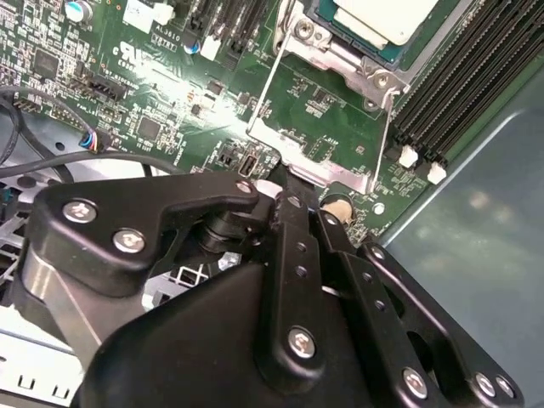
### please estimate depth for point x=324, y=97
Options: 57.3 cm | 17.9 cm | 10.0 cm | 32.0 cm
17.9 cm

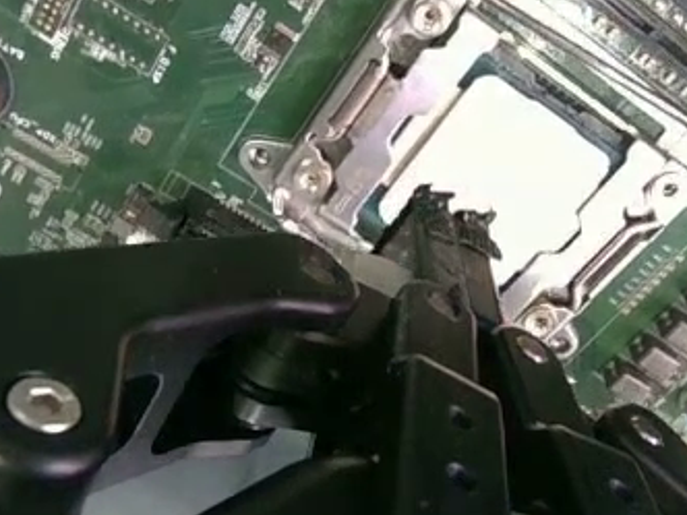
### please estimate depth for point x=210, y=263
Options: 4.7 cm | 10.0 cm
10.0 cm

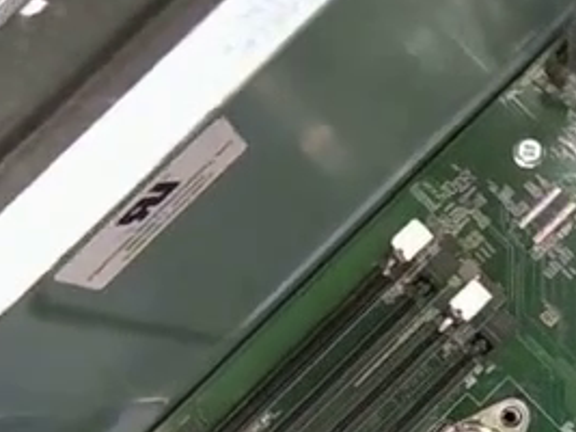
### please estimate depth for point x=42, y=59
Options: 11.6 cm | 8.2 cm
8.2 cm

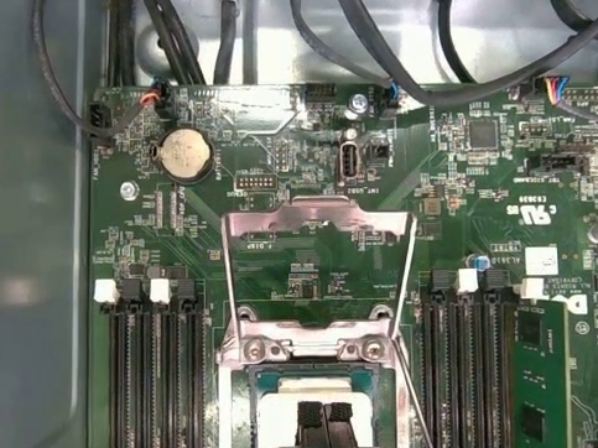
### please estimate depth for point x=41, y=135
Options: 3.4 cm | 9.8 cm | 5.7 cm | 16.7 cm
16.7 cm

